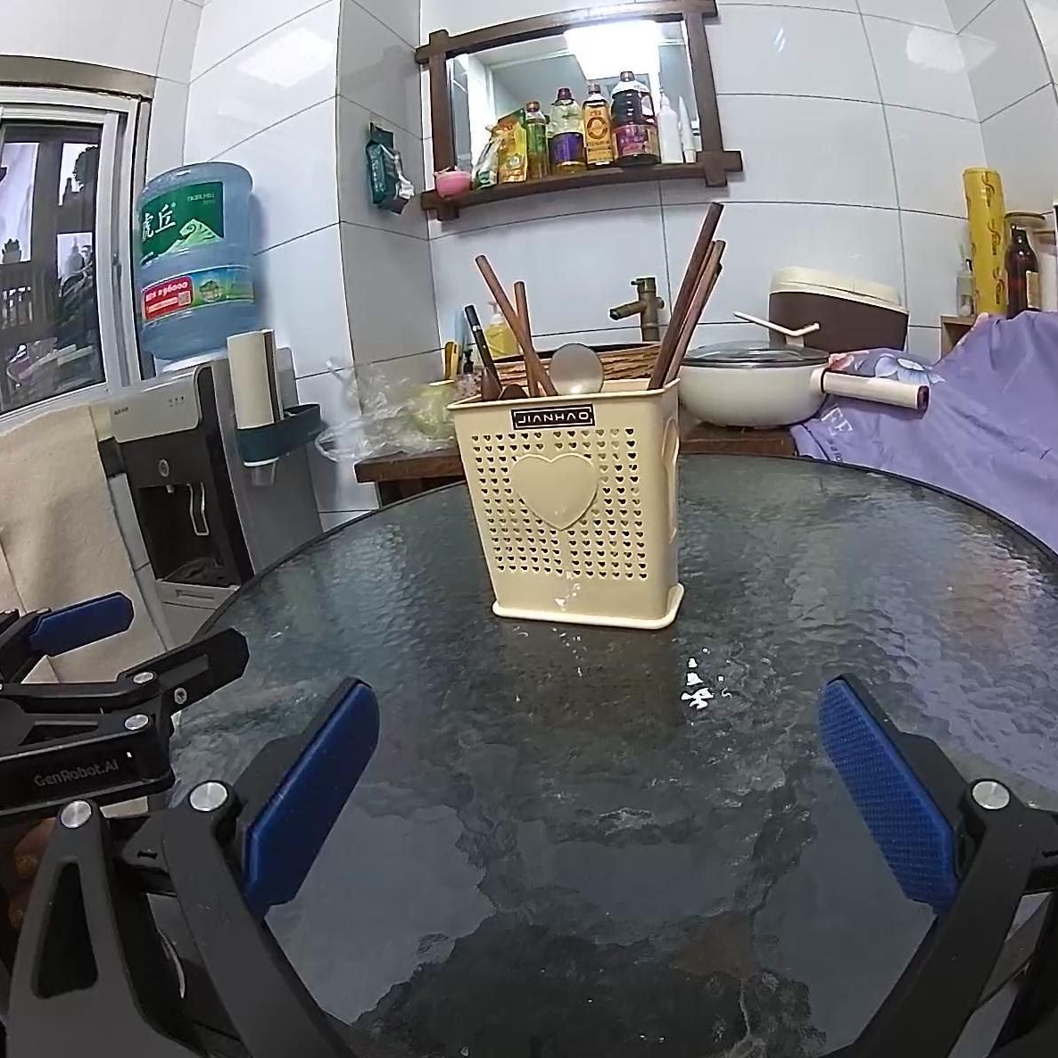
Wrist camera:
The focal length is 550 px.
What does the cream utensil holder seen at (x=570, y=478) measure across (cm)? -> I'd say 13.3 centimeters.
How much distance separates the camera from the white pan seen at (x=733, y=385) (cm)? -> Around 83.1 centimeters.
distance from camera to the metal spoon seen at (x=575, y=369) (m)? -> That's 0.347 meters.
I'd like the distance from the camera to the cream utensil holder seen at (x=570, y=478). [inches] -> 13.0 inches, roughly.
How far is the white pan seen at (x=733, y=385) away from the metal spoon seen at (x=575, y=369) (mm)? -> Looks like 547 millimeters.
